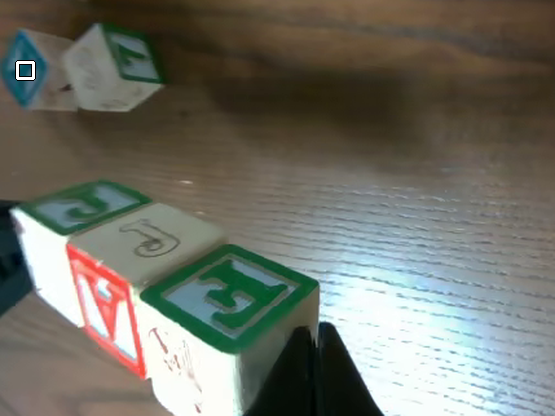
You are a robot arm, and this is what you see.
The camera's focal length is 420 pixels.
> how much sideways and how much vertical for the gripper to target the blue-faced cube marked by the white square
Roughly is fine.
Roughly 14 centimeters left and 5 centimeters up.
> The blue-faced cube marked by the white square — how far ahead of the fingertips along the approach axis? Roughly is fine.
15 centimeters more.
